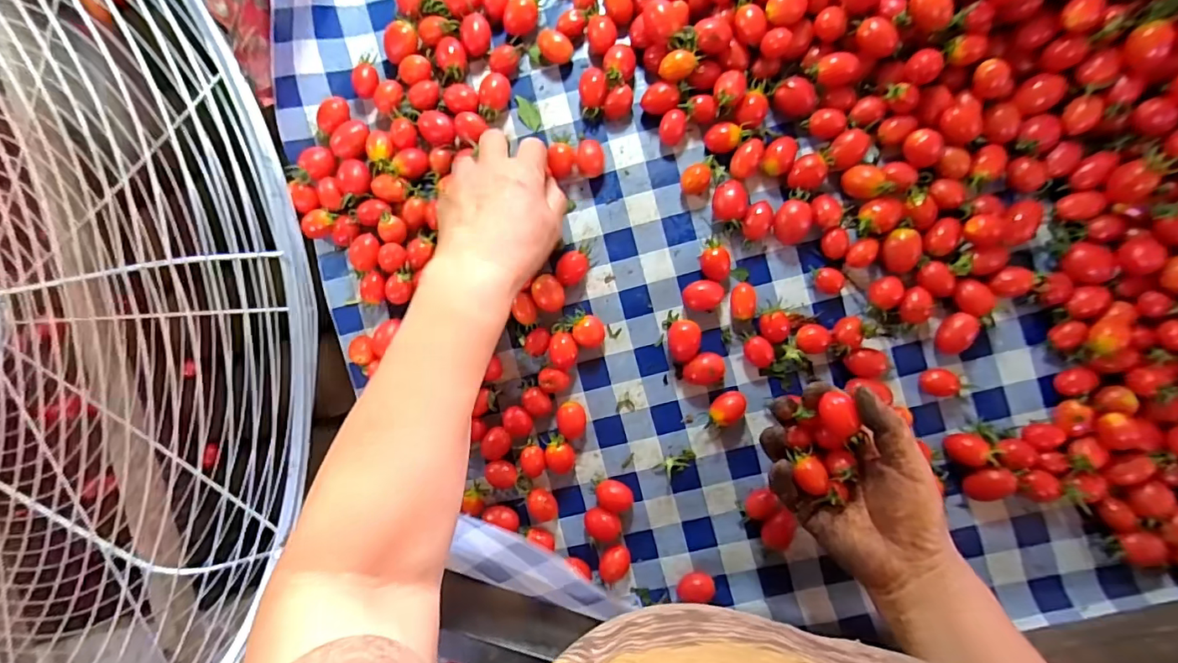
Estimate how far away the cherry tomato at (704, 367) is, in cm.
40.4
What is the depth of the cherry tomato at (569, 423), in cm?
41.7
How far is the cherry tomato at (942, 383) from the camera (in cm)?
39.0
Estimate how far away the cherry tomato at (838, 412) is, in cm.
33.4
